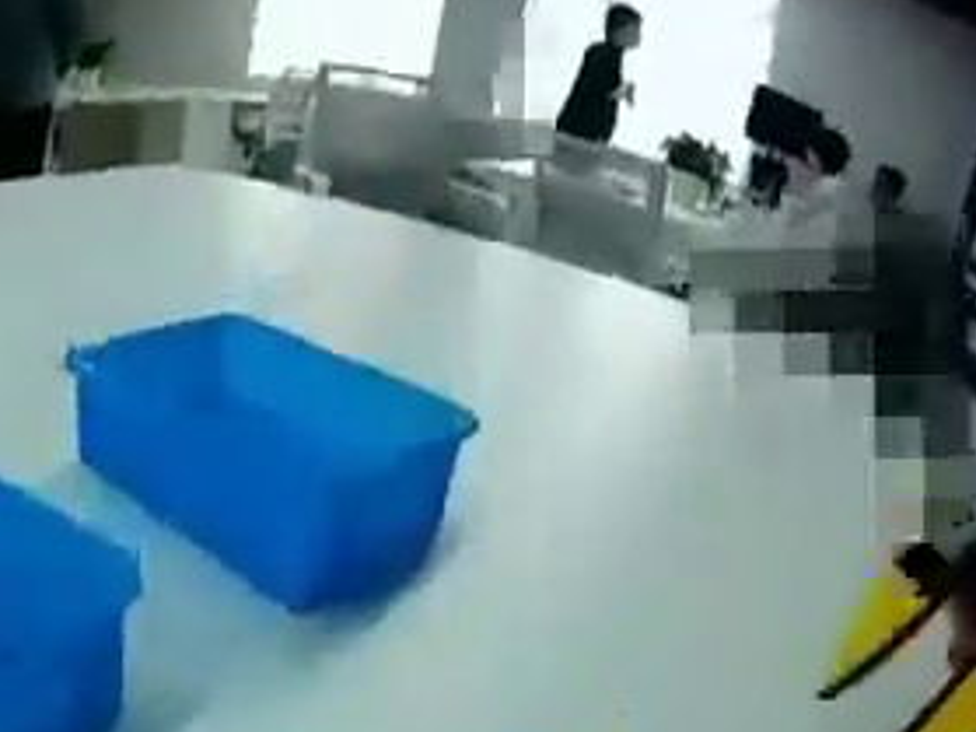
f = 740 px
Input: Ignore everything else; how wide is the blue bin at (306, 492) (inches)? Round it.
Output: 7
Input: How far does the camera sit from the blue bin at (306, 492) (inches)? Round it.
Output: 10
